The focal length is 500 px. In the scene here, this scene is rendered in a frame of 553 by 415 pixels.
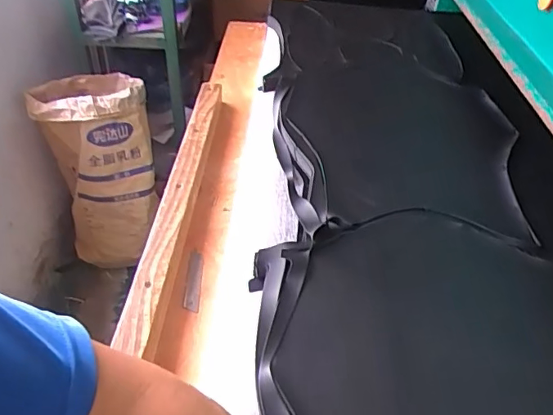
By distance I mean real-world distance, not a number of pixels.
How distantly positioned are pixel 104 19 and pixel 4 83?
39.7cm

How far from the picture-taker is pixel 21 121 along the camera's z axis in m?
1.70

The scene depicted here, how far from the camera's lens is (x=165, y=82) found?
74.74 inches

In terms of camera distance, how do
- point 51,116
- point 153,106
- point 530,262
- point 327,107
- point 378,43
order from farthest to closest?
point 153,106 > point 51,116 > point 378,43 > point 327,107 > point 530,262

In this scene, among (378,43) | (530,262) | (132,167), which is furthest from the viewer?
(132,167)

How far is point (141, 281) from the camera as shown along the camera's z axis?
597 mm

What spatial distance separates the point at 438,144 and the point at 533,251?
28.7 centimetres

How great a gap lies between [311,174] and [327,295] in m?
0.25

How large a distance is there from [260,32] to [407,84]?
1.603 feet

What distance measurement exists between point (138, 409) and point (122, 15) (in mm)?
1563

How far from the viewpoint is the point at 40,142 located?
5.673ft

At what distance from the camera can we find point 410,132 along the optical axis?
0.92 m

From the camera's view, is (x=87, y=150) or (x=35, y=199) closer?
(x=87, y=150)

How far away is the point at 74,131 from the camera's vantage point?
1550 millimetres

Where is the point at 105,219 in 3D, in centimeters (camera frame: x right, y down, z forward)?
(-60.6, 4.2, 175.4)

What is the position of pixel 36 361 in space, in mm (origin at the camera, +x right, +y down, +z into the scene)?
(-128, 82, 263)

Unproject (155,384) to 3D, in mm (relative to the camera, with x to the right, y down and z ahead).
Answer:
(-75, 109, 306)

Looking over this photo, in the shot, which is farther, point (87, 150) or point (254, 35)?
point (87, 150)

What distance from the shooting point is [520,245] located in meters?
0.64

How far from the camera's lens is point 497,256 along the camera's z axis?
0.61 m

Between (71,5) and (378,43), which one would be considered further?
(71,5)

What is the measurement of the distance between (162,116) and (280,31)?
87.8 cm

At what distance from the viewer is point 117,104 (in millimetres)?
1564
